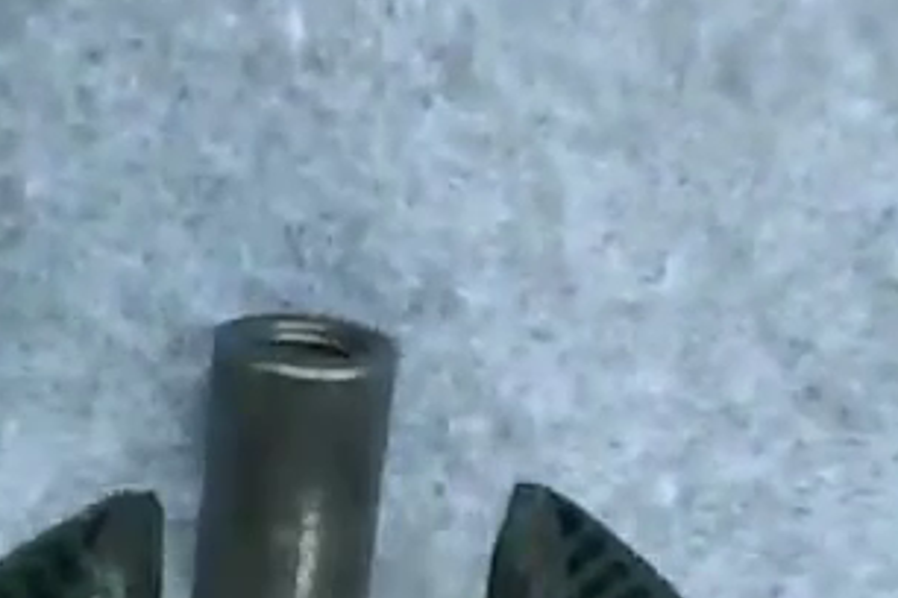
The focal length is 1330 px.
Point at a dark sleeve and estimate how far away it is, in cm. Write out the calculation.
Location: (294, 499)
Endpoints: (201, 495), (376, 516)
Span in pixels = sqrt((376 - 201)**2 + (516 - 495)**2) = 176 px
Real span ~ 1.6 cm
Distance from the camera = focal length * real span / span in pixels = 1330 * 1.6 / 176 = 12.1 cm
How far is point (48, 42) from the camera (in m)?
0.126
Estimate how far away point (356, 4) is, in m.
0.127
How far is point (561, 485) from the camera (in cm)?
14.1
